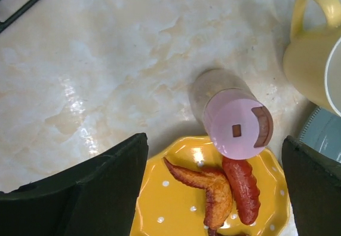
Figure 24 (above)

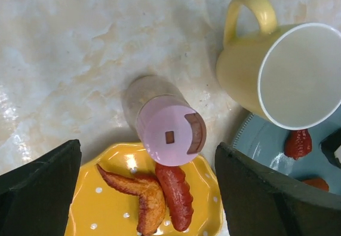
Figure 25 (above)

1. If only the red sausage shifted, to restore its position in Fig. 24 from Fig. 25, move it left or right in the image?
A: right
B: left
A
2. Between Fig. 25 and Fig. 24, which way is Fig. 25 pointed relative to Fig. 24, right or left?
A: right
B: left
A
